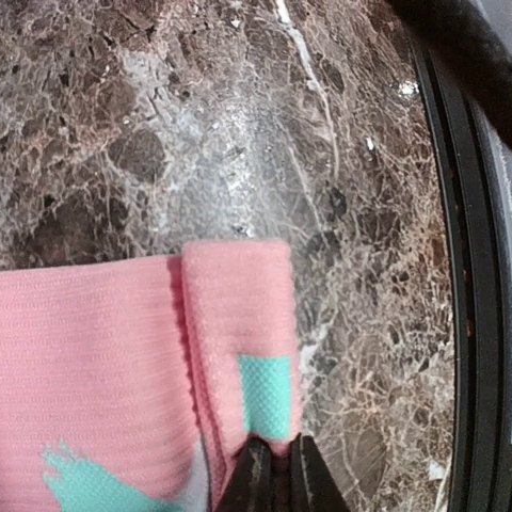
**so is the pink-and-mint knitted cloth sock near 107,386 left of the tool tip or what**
Yep

